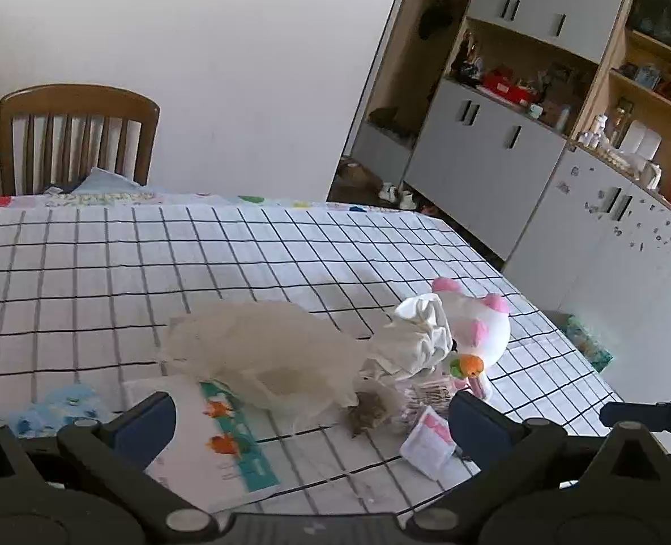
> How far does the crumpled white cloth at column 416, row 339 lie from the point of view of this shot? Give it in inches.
About 15.3 inches from the camera.
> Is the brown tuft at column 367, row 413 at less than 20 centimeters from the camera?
No
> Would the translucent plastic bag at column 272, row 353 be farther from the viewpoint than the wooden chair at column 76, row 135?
No
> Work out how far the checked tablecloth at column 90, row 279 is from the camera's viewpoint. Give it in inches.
Its depth is about 15.3 inches.
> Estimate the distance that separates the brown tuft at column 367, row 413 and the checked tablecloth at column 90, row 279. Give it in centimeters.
Around 30.8 centimeters.
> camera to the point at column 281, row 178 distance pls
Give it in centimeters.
148.1 centimeters from the camera.
